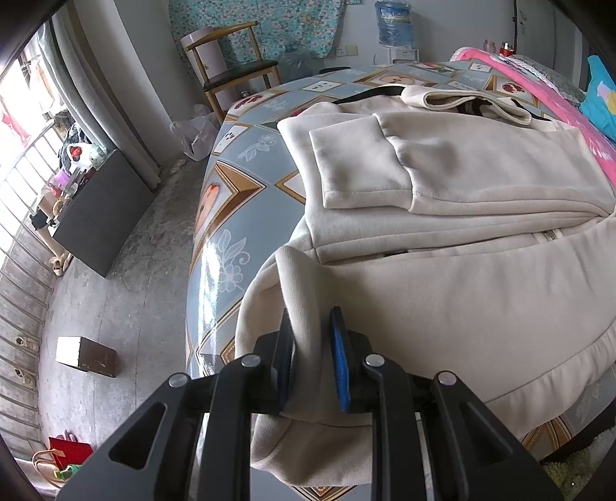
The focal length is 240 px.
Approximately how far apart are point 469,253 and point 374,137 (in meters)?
0.127

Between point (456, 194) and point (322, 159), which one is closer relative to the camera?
point (456, 194)

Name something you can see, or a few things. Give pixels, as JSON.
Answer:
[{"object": "blanket", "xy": [561, 105]}]

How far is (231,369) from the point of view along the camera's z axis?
0.072 metres

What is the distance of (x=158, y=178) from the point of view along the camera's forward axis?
1.148 m

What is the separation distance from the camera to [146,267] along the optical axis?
0.855 metres

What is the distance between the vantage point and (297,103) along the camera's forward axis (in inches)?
12.39

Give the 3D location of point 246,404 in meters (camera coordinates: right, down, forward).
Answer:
(-0.018, 0.044, 0.060)

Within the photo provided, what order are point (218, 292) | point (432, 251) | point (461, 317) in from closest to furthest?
point (461, 317), point (432, 251), point (218, 292)

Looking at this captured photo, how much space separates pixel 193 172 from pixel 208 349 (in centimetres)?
127.0

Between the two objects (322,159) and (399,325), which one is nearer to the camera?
(399,325)

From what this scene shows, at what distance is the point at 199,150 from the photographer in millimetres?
1145

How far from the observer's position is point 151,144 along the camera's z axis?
1.167 m

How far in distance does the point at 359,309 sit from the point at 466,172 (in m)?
0.154

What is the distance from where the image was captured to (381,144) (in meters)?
0.175

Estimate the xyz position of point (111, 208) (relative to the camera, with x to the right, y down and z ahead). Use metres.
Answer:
(-0.971, -0.255, 0.862)

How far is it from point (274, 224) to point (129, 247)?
3.831ft

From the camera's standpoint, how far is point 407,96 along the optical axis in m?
0.225
